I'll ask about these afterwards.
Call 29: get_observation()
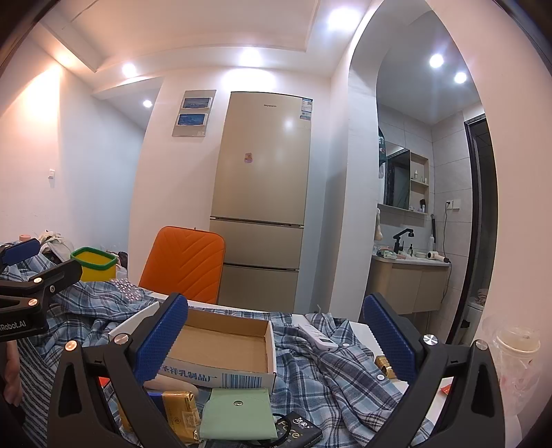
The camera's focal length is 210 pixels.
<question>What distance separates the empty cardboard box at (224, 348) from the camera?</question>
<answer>The depth is 329 mm.</answer>
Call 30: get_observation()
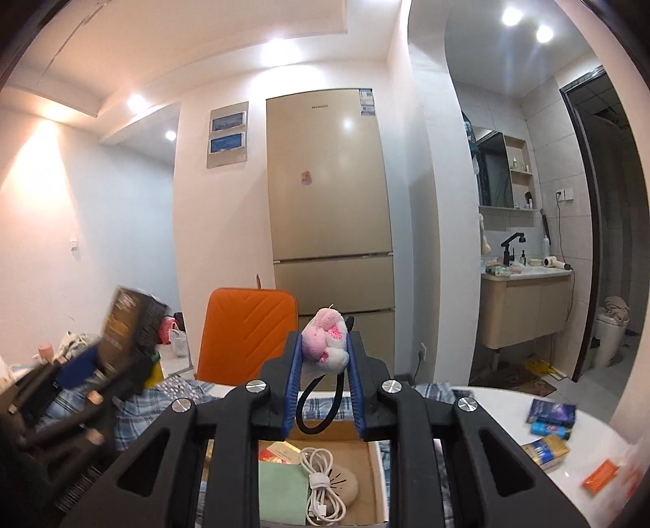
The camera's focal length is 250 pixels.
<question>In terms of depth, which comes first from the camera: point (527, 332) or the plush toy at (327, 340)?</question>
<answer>Looks like the plush toy at (327, 340).</answer>
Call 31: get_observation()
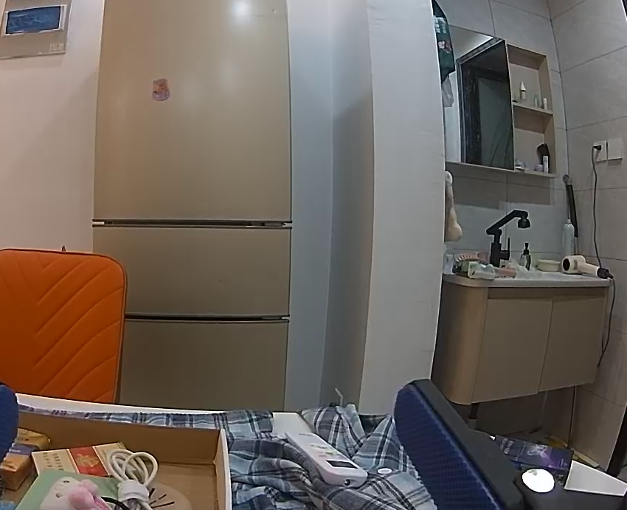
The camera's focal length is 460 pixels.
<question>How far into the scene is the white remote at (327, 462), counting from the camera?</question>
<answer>I'd say 371 mm.</answer>
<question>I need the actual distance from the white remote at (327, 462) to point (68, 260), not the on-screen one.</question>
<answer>Estimated: 570 mm.</answer>
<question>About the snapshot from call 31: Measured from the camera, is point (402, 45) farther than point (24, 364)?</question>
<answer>Yes</answer>
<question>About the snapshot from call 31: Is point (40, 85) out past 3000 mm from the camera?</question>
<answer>No</answer>
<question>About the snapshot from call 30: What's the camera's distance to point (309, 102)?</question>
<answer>Roughly 977 mm.</answer>
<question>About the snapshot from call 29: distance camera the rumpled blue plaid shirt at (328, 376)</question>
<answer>Maybe 267 mm.</answer>
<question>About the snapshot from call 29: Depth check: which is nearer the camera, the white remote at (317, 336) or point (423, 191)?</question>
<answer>Going with the white remote at (317, 336).</answer>
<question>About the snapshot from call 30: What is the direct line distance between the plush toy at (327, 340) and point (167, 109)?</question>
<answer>That's roughly 2561 mm.</answer>
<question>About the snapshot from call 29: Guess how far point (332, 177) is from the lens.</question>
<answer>About 1537 mm.</answer>
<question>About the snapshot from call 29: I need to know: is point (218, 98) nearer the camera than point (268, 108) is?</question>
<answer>No</answer>
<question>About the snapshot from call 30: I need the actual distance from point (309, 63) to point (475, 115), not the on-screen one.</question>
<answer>The distance is about 1340 mm.</answer>
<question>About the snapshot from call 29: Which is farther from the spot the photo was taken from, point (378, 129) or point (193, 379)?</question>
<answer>Point (378, 129).</answer>
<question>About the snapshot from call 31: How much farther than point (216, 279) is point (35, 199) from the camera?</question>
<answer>Point (35, 199) is farther by 338 mm.</answer>
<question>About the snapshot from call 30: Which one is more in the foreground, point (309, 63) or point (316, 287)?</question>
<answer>The closer one is point (316, 287).</answer>
